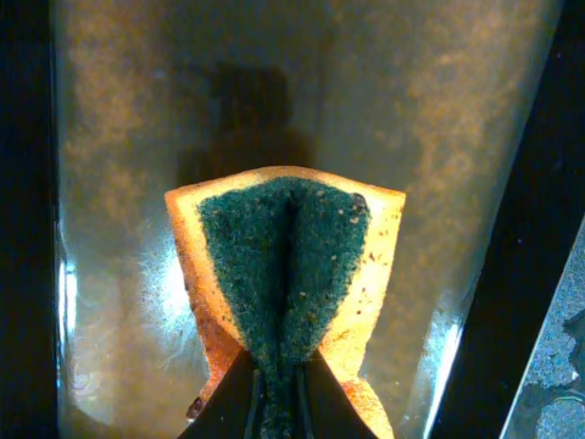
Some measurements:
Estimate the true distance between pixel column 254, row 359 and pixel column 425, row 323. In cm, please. That's roughly 12.3 centimetres.
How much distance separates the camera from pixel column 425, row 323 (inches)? The depth is 7.1 inches.
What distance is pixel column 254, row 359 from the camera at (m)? 0.079 metres.
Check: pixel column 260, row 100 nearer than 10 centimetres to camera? no
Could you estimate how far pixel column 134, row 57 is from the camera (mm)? Around 133 millimetres.
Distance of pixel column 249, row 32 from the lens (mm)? The camera is 136 millimetres from pixel column 249, row 32.
